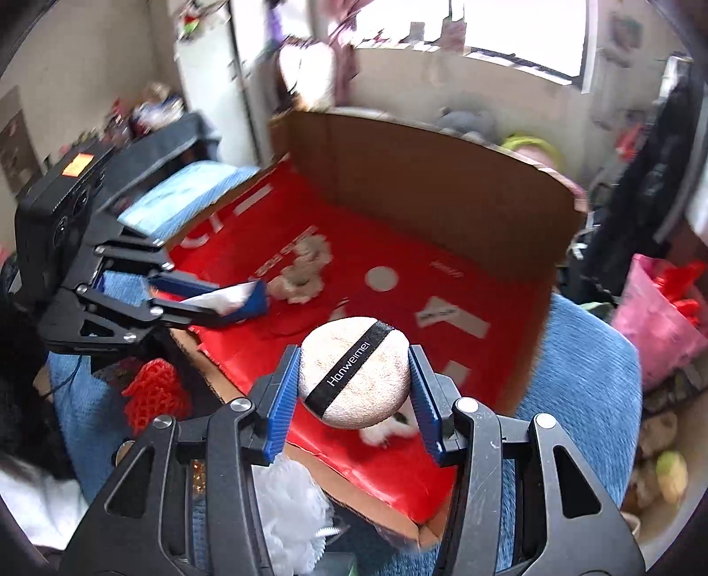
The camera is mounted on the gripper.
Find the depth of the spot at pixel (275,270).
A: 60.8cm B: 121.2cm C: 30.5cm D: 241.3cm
C
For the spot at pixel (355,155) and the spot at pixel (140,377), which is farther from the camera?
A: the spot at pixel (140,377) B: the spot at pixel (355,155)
B
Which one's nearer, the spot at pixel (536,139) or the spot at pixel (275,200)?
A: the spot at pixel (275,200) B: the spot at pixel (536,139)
A
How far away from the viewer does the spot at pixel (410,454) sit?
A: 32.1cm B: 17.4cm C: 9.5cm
B
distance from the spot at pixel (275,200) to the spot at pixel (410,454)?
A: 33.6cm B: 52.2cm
A
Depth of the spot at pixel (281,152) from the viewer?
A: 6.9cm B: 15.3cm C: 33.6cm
C
